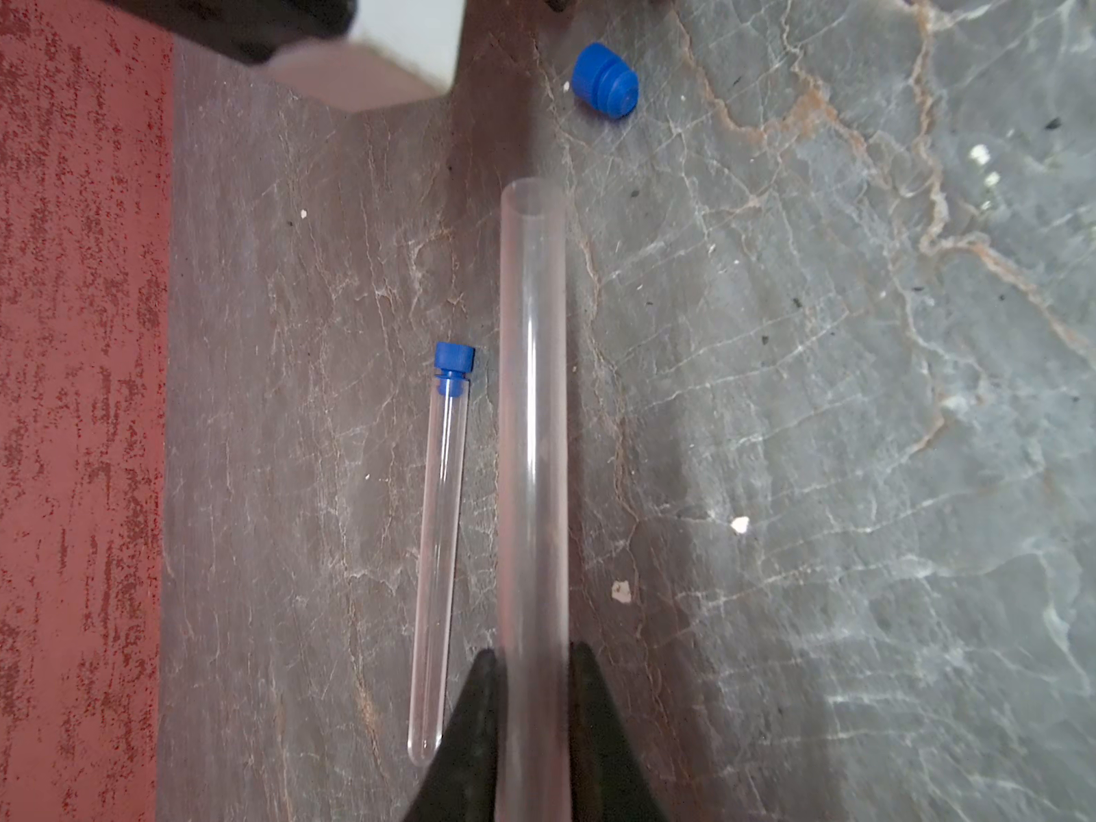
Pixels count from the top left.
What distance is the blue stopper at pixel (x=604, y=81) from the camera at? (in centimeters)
About 14.7 centimeters.
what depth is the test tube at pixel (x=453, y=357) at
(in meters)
Close to 0.187 meters.
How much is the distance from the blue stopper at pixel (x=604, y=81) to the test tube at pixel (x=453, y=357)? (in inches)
About 4.1 inches.
